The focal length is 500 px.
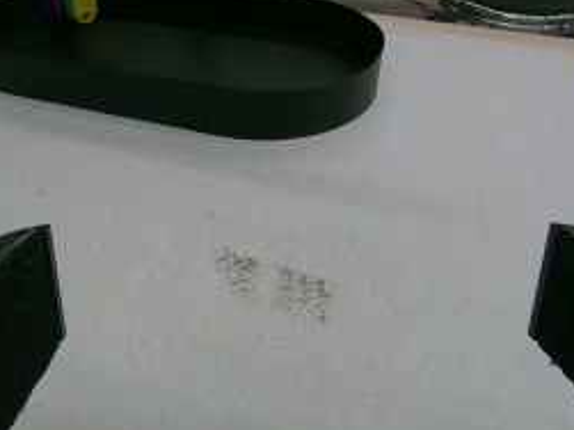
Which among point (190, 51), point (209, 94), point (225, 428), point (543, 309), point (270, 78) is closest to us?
point (543, 309)

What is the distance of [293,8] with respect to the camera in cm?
37.5

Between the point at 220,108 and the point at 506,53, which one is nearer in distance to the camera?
the point at 220,108

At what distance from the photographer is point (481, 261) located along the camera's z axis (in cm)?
21.7

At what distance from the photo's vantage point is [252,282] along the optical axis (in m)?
0.201

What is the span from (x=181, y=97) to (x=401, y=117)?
0.130 metres

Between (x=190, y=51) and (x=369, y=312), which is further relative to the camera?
(x=190, y=51)

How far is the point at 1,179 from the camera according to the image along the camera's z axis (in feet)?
0.788

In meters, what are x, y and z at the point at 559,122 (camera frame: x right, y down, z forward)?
(0.160, -0.055, 0.311)

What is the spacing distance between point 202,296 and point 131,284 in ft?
0.097

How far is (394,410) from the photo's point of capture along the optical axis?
0.164m

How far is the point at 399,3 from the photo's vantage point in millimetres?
2416

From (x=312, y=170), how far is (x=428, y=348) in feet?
0.368

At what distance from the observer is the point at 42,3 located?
385 mm

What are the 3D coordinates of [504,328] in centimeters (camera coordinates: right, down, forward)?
(8.0, 4.2, 19.2)

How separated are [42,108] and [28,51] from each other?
9.2 cm

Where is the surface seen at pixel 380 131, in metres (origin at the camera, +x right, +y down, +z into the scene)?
(0.053, -0.048, 0.292)

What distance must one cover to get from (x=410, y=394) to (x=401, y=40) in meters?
0.302

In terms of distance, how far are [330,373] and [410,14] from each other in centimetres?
238.7

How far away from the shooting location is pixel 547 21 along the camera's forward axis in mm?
1058

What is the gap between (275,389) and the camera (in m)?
0.166

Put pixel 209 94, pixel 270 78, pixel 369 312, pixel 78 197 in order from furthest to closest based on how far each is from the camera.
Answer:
pixel 270 78, pixel 209 94, pixel 78 197, pixel 369 312

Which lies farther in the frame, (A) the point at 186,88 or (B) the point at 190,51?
(B) the point at 190,51
